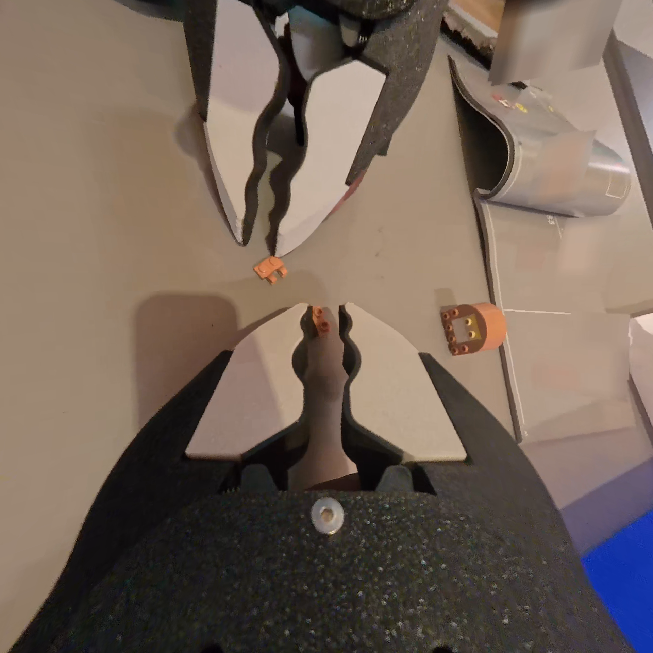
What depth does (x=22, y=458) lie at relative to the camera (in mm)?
113

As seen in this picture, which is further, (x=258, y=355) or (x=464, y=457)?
(x=258, y=355)

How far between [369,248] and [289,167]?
0.07 metres

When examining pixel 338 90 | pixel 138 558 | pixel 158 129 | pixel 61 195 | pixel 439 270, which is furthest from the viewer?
pixel 439 270

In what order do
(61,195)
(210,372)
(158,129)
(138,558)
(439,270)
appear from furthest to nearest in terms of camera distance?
(439,270) > (158,129) > (61,195) > (210,372) > (138,558)

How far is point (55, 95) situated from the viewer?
0.479 ft

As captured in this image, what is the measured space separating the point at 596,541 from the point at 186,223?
338mm

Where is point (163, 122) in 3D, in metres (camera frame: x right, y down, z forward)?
(-0.096, -0.120, 0.161)

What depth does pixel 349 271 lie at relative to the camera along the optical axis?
0.18m

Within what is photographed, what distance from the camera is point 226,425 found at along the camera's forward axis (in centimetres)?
6.9

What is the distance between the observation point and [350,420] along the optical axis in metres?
0.07

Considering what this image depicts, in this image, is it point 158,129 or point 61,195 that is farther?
point 158,129

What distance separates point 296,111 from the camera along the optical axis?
0.16m

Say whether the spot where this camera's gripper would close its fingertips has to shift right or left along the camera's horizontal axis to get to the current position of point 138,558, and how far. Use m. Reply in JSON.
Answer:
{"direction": "left", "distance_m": 0.030}

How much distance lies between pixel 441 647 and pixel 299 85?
20.0cm

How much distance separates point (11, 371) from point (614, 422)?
38.0 cm

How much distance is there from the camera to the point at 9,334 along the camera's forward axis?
120 mm

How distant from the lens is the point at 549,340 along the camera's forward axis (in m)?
0.21

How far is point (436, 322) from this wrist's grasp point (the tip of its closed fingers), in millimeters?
89

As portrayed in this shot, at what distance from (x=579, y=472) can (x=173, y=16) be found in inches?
16.40

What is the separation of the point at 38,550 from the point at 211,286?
0.13m

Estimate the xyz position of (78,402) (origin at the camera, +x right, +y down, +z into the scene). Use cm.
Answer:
(-11.0, 3.4, 12.2)

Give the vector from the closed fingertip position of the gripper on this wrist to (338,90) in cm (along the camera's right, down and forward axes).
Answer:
(0.5, -8.4, -3.5)

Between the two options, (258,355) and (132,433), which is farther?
(132,433)

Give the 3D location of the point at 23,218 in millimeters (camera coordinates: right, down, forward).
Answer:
(-144, -51, 130)

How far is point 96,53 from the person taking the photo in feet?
0.52

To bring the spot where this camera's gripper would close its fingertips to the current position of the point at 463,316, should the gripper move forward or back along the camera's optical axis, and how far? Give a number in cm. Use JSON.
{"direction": "forward", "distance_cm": 3.1}
